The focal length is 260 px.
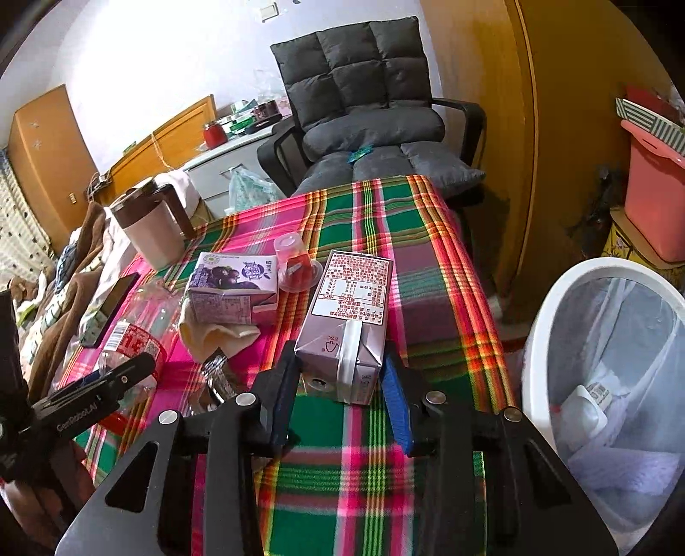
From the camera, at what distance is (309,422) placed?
0.142m

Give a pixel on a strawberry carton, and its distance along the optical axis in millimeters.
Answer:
(349, 317), 112 millimeters

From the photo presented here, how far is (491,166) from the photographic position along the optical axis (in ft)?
1.686

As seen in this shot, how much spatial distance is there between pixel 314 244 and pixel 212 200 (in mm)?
810

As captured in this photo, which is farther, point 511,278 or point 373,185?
point 511,278

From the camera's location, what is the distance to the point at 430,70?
789 mm

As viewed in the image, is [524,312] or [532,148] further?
[524,312]

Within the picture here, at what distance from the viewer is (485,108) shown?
0.445m

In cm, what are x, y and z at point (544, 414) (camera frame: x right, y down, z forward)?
(11.1, 7.0, 9.4)

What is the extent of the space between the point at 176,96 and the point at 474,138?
143.7cm

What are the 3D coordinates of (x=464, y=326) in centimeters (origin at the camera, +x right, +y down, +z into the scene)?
(8.5, 2.8, 15.8)

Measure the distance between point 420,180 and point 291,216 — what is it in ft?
0.586

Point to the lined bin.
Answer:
(600, 364)

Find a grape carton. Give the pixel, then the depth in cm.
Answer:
(233, 293), 18.2 cm

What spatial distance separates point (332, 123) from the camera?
65.2 centimetres

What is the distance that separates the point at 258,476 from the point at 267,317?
120mm

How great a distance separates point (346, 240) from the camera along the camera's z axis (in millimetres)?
267

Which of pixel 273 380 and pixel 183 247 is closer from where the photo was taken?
pixel 273 380

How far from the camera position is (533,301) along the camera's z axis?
1.797ft

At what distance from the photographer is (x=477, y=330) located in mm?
153
